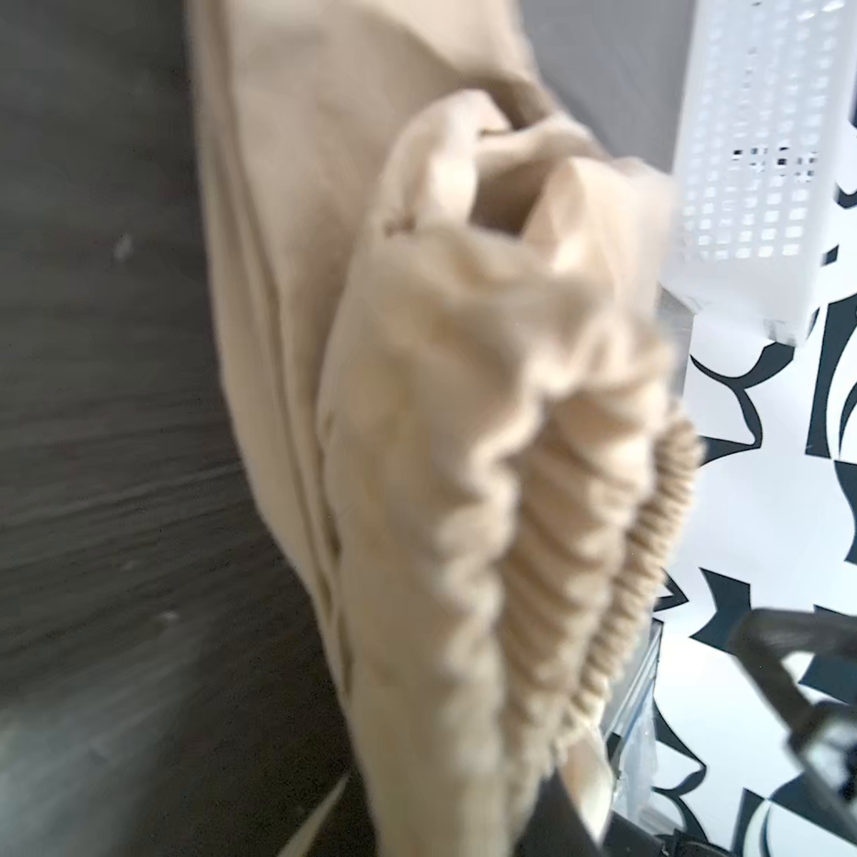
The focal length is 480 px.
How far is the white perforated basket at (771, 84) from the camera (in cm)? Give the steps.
Real size: about 10.6 cm
Edges: (676, 152), (833, 172)
Size in the image = sqrt((833 - 676)^2 + (172 - 152)^2) = 158 px
Depth = focal length * real size / size in the image = 480 * 10.6 / 158 = 32.2 cm
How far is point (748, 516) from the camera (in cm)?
60.9
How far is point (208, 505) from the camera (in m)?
0.107
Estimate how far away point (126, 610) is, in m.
0.096
